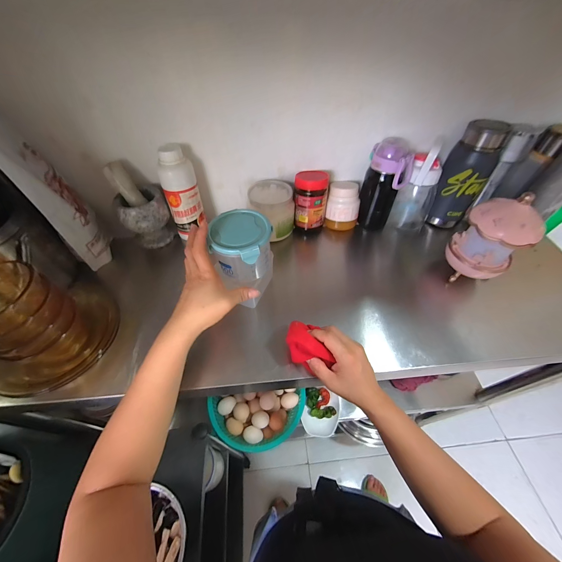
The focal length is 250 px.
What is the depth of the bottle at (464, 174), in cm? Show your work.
Opposite edges: (495, 120), (434, 226)
Actual size ≈ 27.2 cm
Apparent size = √((495 − 434)² + (226 − 120)²) = 122 px
Distance = focal length × actual size ÷ apparent size = 250 × 27.2 ÷ 122 = 55.7 cm
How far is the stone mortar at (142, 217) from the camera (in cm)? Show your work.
Opposite edges: (141, 186), (162, 247)
Actual size ≈ 14.2 cm
Apparent size = √((162 − 141)² + (247 − 186)²) = 65 px
Distance = focal length × actual size ÷ apparent size = 250 × 14.2 ÷ 65 = 54.6 cm
